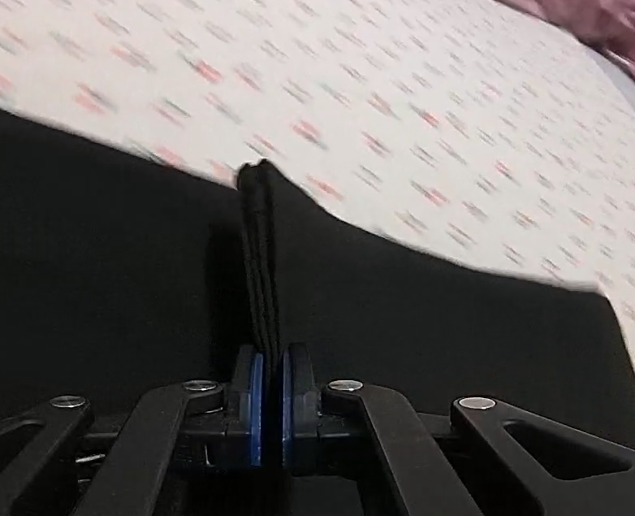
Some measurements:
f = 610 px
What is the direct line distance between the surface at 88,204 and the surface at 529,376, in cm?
Approximately 18.6 cm.
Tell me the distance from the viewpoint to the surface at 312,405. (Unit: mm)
Approximately 109 mm.
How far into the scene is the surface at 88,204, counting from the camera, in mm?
Approximately 176 mm.
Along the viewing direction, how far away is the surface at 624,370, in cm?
Approximately 28.8 cm.
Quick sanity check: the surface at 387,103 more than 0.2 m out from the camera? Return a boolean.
True
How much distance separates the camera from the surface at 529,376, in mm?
Approximately 242 mm.
